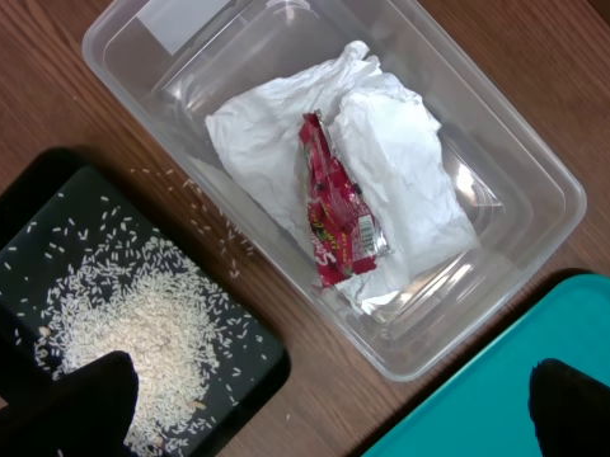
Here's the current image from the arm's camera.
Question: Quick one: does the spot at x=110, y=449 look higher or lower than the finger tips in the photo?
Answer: The spot at x=110, y=449 is lower in the photo.

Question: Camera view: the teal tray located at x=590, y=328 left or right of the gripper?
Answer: For the teal tray located at x=590, y=328, it's right.

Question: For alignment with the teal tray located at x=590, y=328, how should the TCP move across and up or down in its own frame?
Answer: Aligning the claw with the teal tray located at x=590, y=328 in the gripper's own frame takes 23.7 cm right and 17.8 cm down.

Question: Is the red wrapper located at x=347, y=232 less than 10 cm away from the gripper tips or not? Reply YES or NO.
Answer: NO

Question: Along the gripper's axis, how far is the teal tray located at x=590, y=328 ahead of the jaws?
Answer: The teal tray located at x=590, y=328: 23.3 cm.

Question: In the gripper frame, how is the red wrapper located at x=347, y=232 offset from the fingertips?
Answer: You'd move 0.9 cm right, 7.2 cm down and 21.9 cm forward.

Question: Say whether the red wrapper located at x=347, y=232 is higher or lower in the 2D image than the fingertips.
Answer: In the 2D image, the red wrapper located at x=347, y=232 appears higher than the fingertips.

